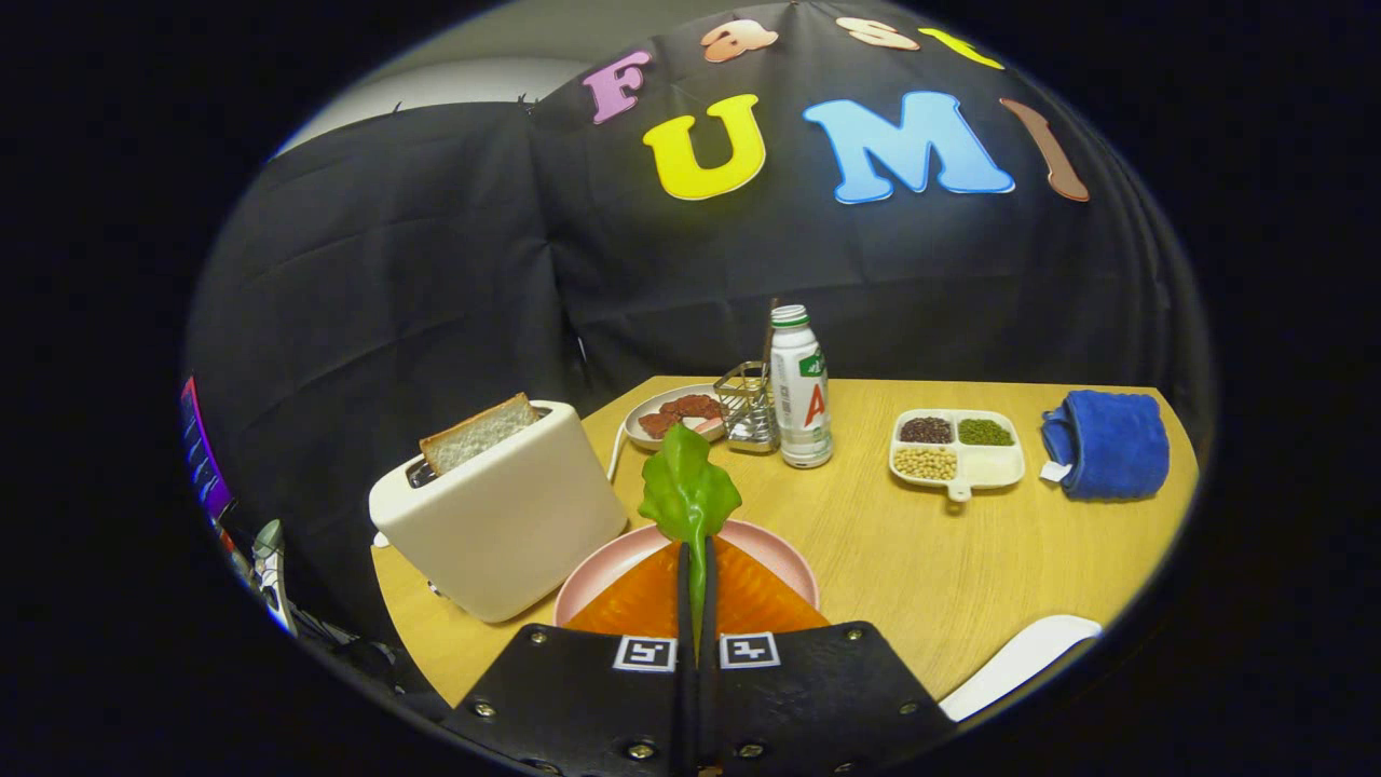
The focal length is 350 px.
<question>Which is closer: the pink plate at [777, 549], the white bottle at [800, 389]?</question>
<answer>The pink plate, I think.</answer>
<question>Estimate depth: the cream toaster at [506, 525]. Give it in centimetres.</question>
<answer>Maybe 23.0 cm.</answer>
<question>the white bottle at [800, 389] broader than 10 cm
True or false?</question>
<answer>false</answer>
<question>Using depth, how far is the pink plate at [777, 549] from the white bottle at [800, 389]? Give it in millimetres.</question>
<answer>Just about 181 mm.</answer>
